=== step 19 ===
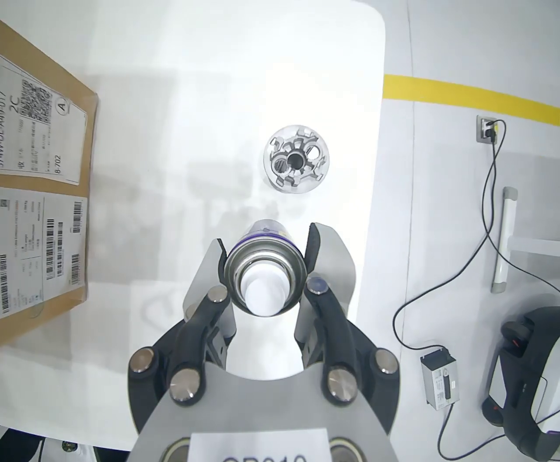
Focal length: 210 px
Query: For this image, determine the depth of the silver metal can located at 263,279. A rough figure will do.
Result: That's 4 in.
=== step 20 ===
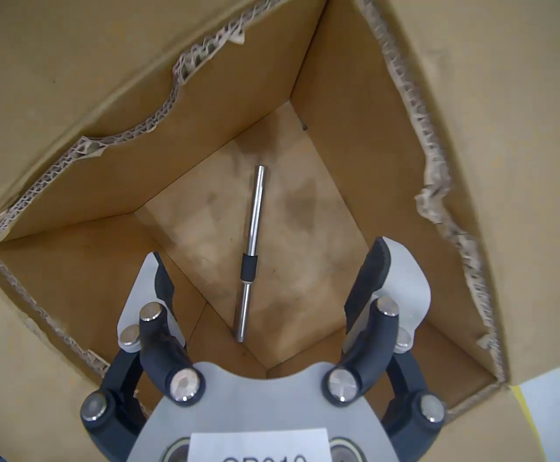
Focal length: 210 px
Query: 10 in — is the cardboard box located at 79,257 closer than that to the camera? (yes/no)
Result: yes
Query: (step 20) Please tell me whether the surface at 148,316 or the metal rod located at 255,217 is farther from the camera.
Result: That would be the metal rod located at 255,217.
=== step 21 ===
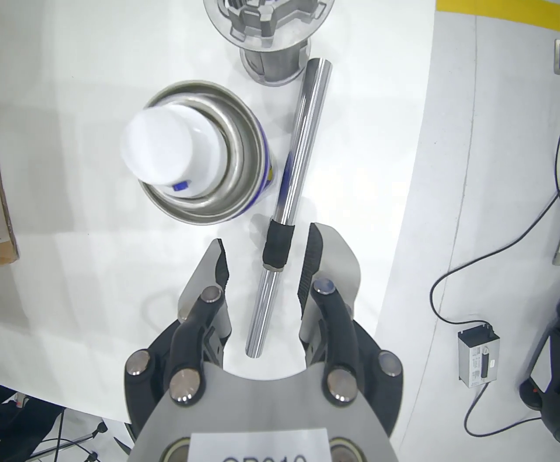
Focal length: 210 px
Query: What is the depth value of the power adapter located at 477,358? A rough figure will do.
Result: Its depth is about 29 in.
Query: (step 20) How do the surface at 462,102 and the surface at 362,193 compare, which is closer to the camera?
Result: The surface at 462,102, by the look of it.
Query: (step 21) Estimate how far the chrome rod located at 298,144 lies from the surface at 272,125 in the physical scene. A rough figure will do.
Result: 1 in
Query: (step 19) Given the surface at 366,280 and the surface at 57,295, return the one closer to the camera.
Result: The surface at 57,295 is nearer.
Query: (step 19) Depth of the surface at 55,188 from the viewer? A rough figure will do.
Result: About 7 in.
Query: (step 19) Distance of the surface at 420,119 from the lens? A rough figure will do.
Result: Roughly 32 in.
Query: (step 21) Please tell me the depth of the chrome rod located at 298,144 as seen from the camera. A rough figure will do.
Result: 5 in.
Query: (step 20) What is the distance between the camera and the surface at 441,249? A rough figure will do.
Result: The depth is 5 in.
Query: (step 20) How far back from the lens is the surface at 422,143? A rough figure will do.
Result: Somewhere near 4 in.
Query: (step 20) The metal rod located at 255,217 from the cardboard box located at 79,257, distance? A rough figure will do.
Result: ~6 in
